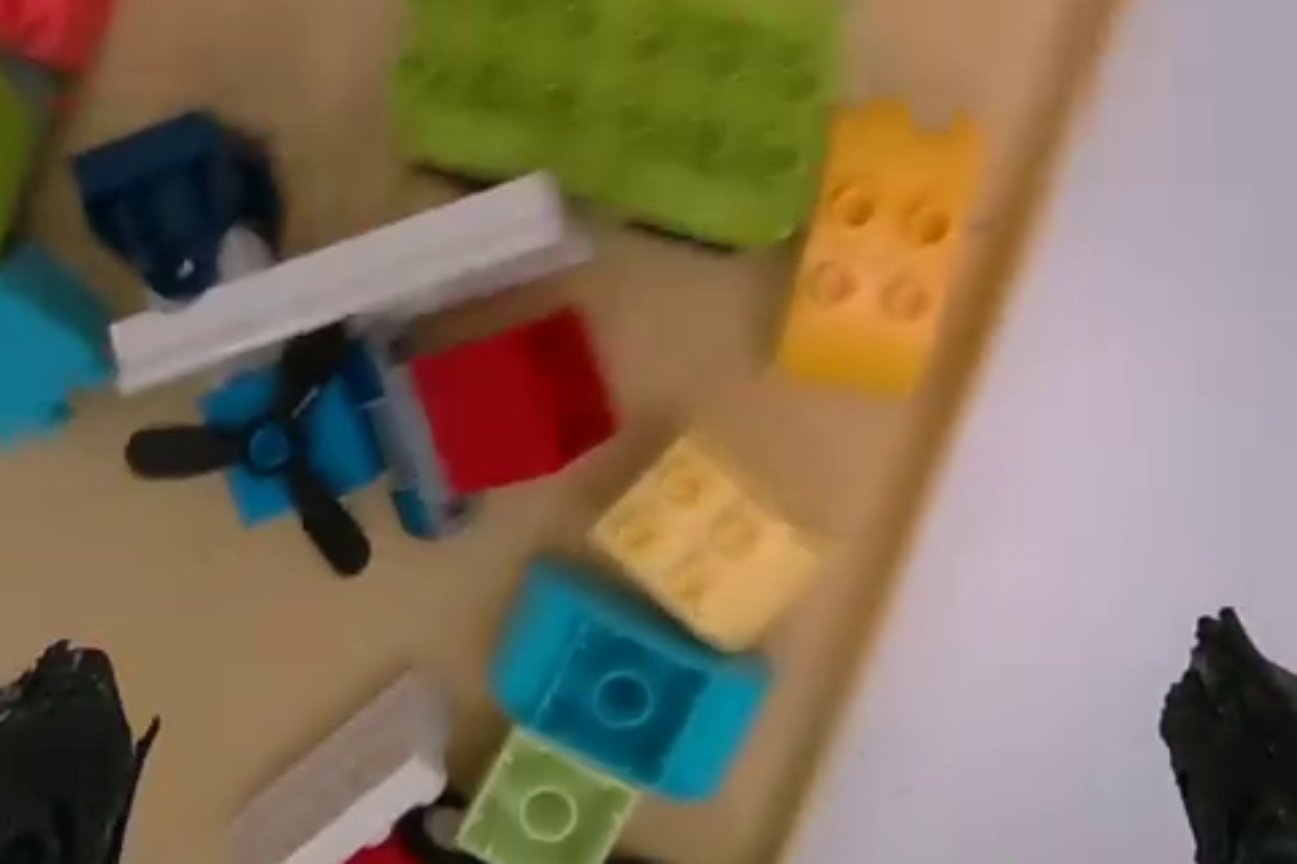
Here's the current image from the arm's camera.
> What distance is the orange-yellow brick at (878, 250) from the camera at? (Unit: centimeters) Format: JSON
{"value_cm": 23.2}
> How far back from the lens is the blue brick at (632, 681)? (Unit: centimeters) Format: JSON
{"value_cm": 24.2}
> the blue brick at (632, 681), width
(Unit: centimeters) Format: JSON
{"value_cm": 3.7}
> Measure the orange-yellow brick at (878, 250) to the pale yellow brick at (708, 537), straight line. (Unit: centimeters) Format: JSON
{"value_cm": 7.5}
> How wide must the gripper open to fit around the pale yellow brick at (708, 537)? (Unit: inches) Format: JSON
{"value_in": 1.3}
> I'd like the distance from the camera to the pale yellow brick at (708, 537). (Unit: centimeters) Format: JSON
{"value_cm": 24.0}
